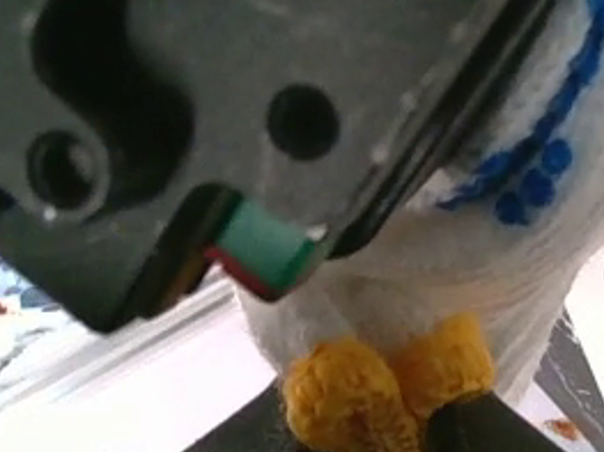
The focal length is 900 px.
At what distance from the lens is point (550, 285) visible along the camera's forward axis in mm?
115

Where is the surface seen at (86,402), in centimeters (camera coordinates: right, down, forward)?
(-17.6, 14.6, 76.0)

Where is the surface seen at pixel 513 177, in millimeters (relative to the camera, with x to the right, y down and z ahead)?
(25, -6, 104)

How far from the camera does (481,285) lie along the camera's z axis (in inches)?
4.36

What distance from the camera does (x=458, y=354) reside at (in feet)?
0.36

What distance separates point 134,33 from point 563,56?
6.0 cm

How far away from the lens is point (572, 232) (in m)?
0.11

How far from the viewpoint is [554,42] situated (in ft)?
0.30

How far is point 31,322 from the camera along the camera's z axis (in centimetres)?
73.8

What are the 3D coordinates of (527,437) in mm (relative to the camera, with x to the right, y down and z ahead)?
(24, 22, 93)

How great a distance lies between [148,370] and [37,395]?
9.0 cm

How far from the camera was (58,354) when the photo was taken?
77.0 cm

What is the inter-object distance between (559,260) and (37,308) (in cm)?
67.0

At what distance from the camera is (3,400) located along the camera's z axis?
0.76 metres

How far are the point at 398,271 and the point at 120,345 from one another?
26.89 inches

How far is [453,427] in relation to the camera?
0.10 m
